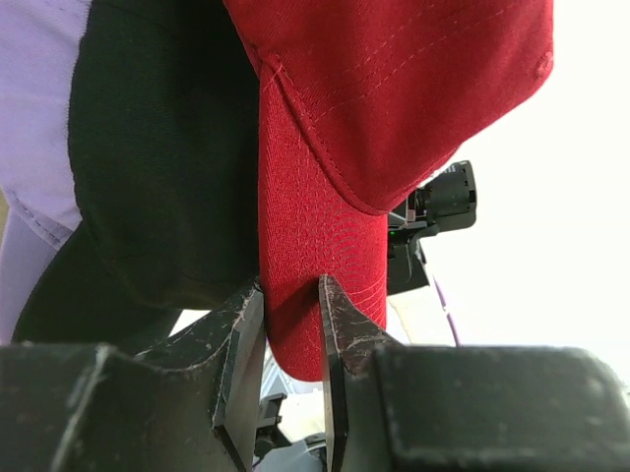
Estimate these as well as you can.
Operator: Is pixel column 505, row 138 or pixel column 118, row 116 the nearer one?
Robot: pixel column 118, row 116
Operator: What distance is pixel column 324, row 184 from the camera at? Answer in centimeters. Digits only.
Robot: 13.6
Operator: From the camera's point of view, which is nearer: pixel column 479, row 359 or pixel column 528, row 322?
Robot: pixel column 479, row 359
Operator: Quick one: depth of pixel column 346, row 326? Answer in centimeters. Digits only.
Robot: 9.1
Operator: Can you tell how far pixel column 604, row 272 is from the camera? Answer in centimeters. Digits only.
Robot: 74.6
